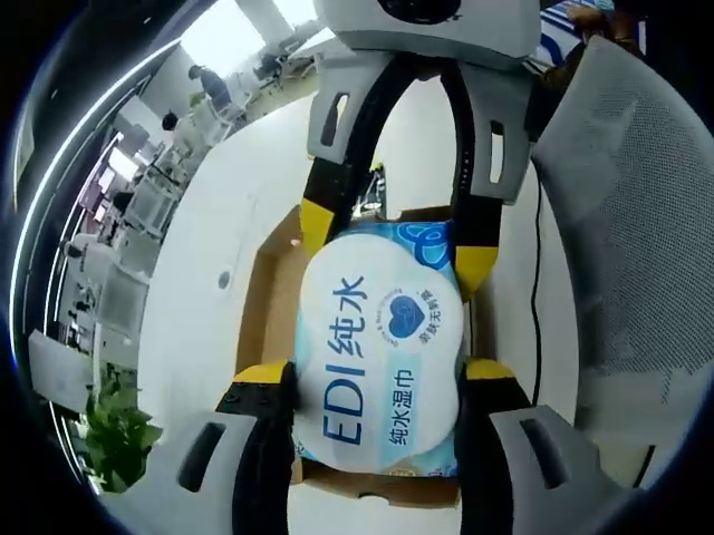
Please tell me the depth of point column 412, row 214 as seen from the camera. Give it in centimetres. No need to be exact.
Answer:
That's 23cm.
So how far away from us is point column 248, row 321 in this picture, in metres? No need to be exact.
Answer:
It's 0.31m away.
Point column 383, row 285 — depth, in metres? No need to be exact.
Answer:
The camera is 0.10m from point column 383, row 285.
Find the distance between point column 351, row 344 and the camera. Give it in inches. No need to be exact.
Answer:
That's 4in.
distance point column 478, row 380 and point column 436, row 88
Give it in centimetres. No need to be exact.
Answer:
My estimate is 61cm.
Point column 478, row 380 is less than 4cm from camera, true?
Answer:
no
